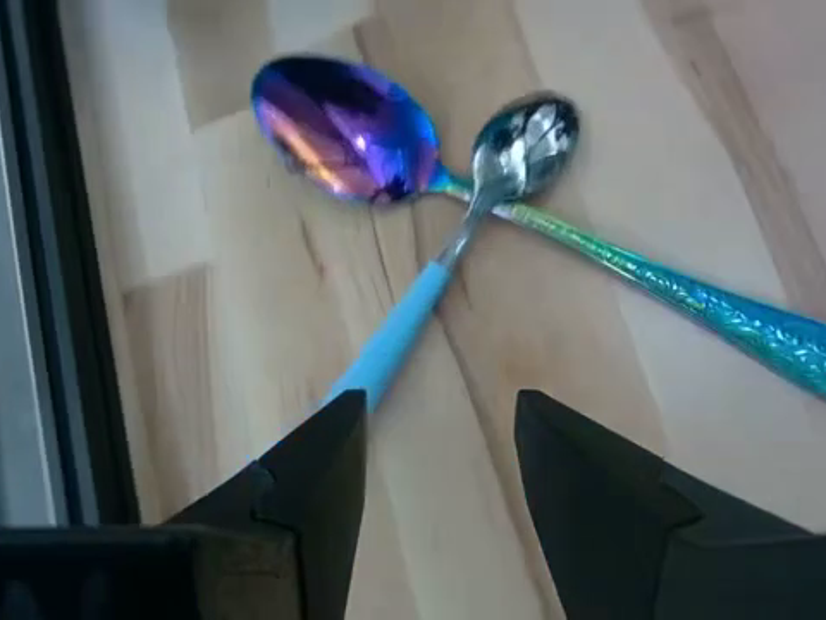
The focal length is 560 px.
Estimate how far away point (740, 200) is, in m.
0.165
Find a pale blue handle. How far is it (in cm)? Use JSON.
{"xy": [370, 376], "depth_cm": 18.0}
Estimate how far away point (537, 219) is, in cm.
17.6
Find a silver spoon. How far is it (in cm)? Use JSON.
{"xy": [527, 138], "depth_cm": 17.8}
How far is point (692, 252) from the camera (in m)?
0.167
